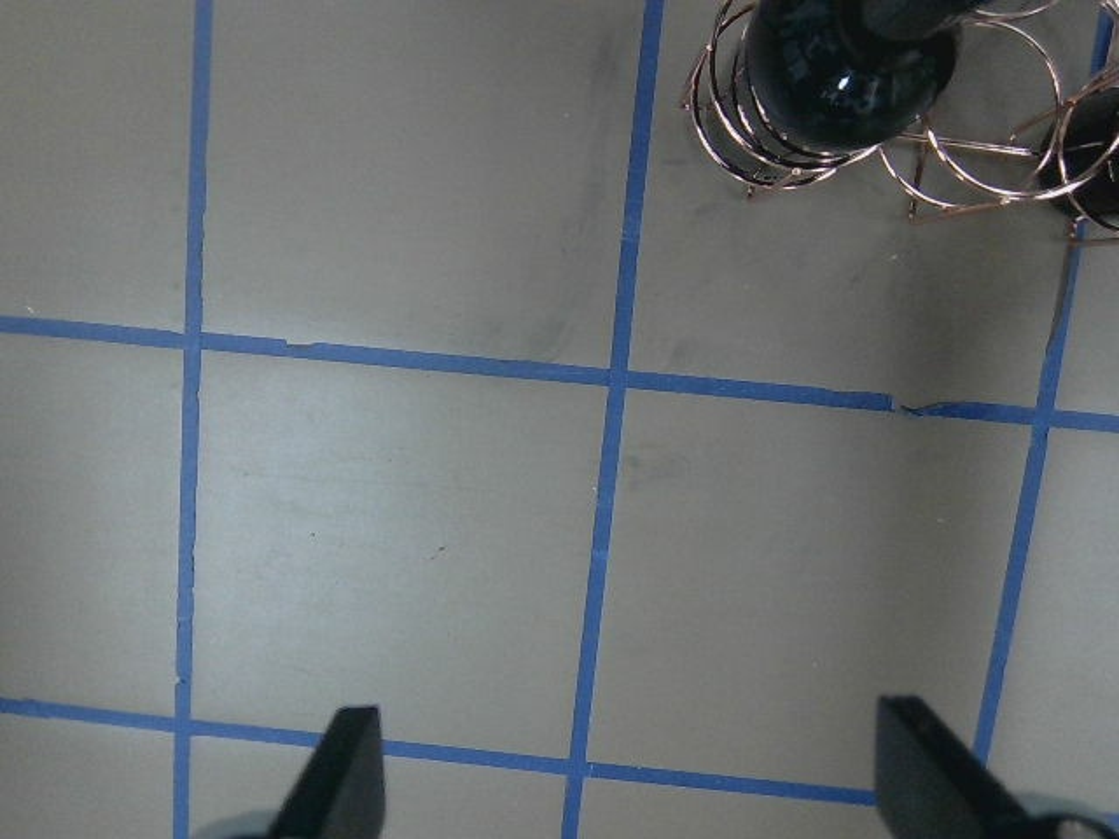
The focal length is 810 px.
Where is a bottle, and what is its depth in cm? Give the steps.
Pixel: (841, 74)
Edge pixels: (743, 76), (950, 76)
Apparent size = 950 - 743 = 207 px
Actual size ~ 7.0 cm
Depth = focal length * actual size / apparent size = 810 * 7.0 / 207 = 27.4 cm
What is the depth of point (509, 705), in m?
0.487
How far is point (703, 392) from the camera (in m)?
0.455
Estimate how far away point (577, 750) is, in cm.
48.9
